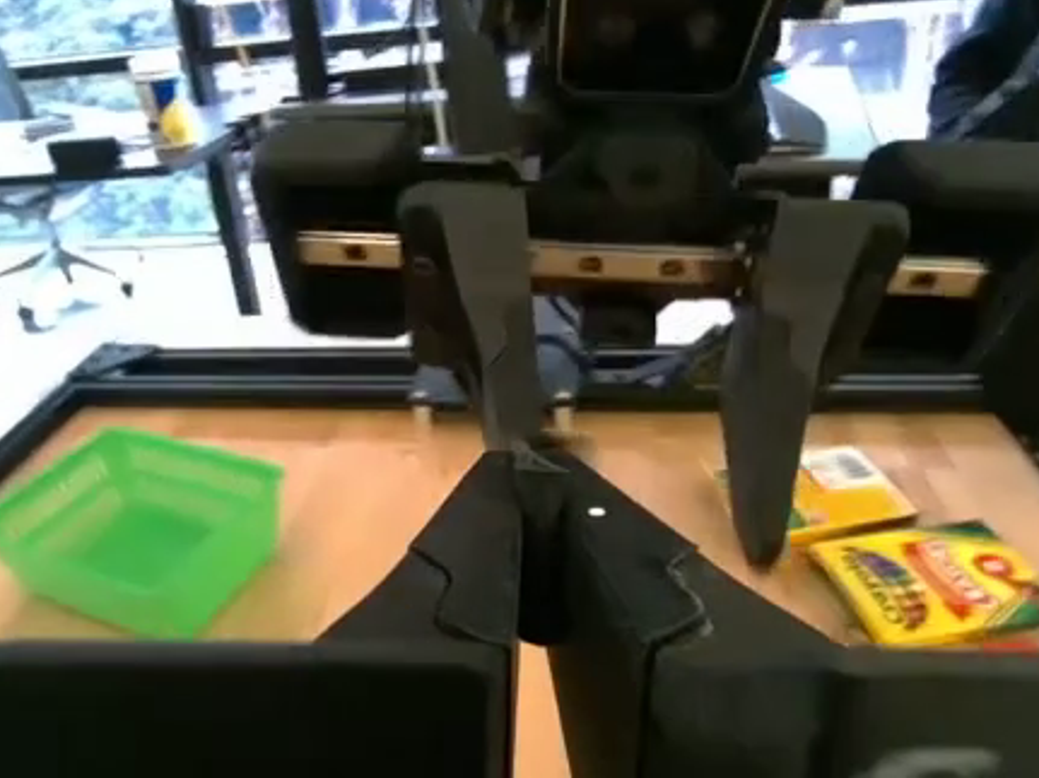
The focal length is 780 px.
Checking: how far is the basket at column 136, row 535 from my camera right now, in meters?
Its depth is about 0.507 m.

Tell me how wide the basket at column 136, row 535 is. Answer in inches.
Maybe 6.3 in.

